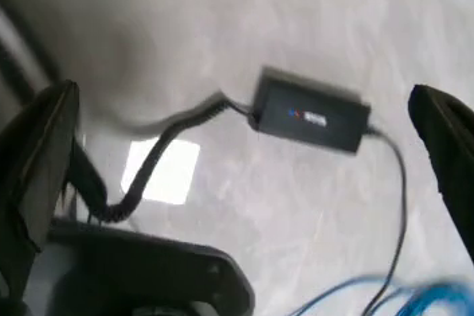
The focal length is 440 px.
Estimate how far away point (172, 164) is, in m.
0.79
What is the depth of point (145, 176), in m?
0.78
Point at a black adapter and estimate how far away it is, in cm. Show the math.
Position in the image: (304, 113)
Edge pixels: (255, 100), (367, 125)
Span in the image = √((367 − 255)² + (125 − 100)²) = 115 px
Actual span ≈ 21.9 cm
Depth = focal length × actual span / span in the image = 440 × 21.9 / 115 = 83.8 cm
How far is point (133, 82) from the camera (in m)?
0.75
